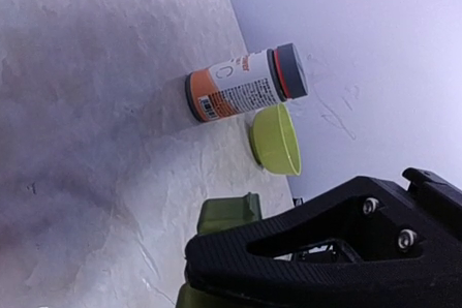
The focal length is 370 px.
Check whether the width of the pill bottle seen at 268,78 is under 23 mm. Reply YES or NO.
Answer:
NO
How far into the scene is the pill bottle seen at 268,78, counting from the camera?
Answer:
It's roughly 31 cm from the lens.
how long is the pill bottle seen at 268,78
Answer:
11 cm or so.
